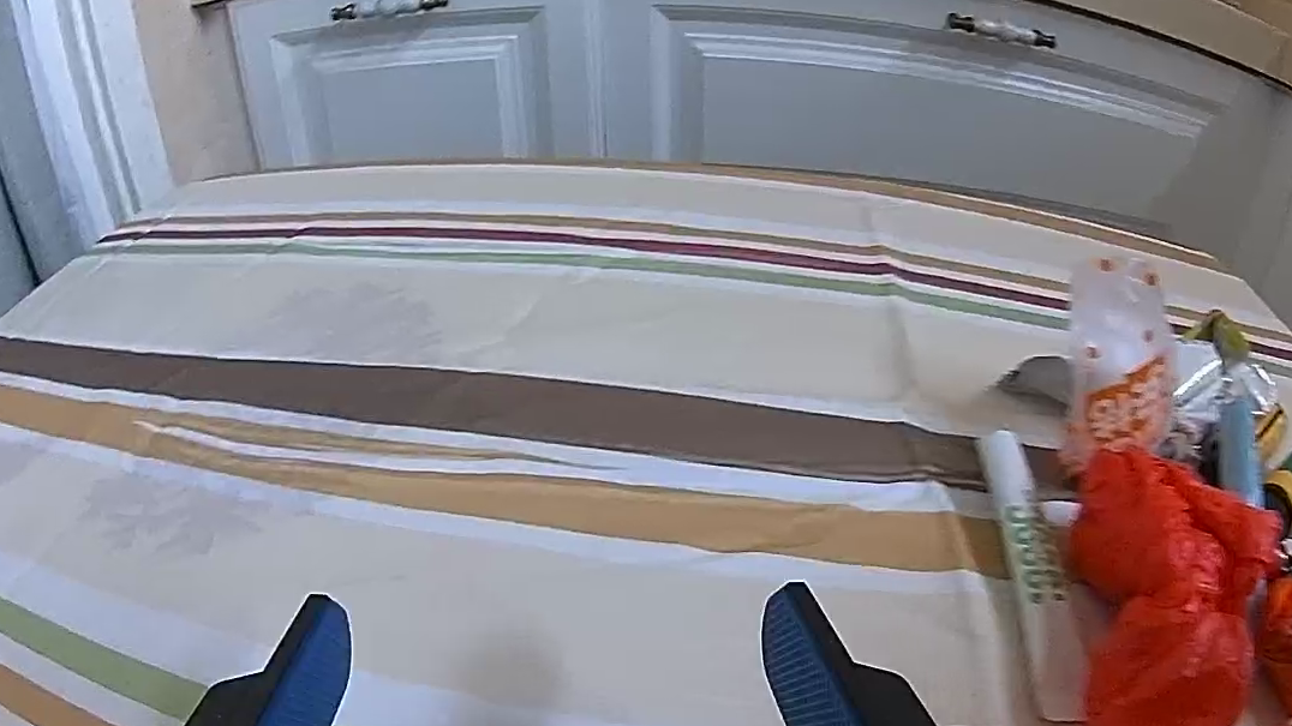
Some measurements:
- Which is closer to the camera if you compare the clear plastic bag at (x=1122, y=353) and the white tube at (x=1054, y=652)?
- the white tube
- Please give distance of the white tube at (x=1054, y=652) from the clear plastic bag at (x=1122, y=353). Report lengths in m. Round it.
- 0.10m
